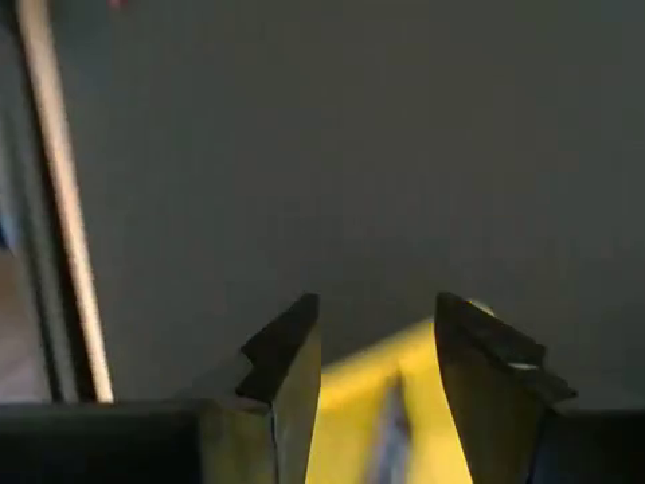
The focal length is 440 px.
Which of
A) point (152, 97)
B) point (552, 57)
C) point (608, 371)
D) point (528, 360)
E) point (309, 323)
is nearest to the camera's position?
point (528, 360)

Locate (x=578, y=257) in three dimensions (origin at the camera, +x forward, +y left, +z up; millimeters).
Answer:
(215, -130, -8)

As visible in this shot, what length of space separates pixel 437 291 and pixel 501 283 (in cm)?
3.3

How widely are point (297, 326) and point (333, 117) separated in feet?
0.568

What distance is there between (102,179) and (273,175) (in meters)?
0.097

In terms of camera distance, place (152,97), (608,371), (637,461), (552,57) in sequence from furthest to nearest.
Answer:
1. (152,97)
2. (552,57)
3. (608,371)
4. (637,461)

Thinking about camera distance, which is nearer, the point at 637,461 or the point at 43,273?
the point at 637,461

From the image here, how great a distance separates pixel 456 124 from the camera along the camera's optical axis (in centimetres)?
23.0

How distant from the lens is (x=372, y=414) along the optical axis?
209mm

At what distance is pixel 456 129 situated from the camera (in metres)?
0.230

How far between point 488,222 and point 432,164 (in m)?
0.042

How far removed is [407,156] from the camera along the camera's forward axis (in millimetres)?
231

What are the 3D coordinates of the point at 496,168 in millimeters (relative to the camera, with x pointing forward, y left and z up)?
(225, -91, 38)

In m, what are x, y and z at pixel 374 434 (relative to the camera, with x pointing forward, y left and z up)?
(0.208, -0.025, -0.092)

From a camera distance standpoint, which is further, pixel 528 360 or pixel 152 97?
pixel 152 97

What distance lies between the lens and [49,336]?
0.773 feet

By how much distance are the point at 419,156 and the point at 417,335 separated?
0.093 metres

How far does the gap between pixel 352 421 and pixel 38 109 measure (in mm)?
245

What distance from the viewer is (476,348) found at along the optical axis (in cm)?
7.6

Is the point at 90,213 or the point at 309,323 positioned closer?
the point at 309,323

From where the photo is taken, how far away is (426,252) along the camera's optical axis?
22.4cm

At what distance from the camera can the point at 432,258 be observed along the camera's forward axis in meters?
0.223

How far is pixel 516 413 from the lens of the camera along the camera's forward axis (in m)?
0.062
